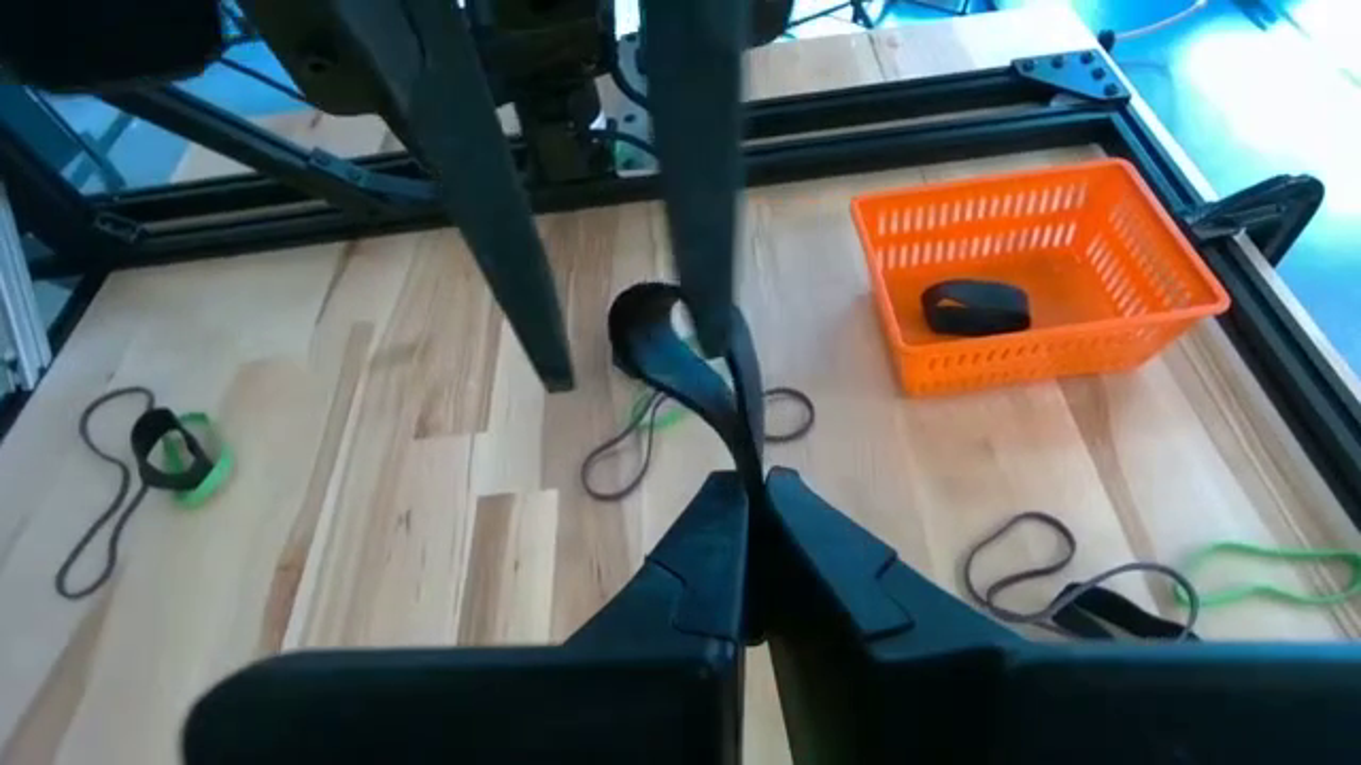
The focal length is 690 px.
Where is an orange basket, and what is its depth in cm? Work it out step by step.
Location: (1032, 266)
Endpoints: (1028, 171), (1059, 377)
Span in the image = √((1059 - 1028)² + (377 - 171)²) = 208 px
Physical span ≈ 11.4 cm
Depth = focal length · physical span / span in the image = 690 · 11.4 / 208 = 37.8 cm
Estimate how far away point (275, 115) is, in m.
0.614
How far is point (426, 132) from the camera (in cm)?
8.5
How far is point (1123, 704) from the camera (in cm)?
3.5
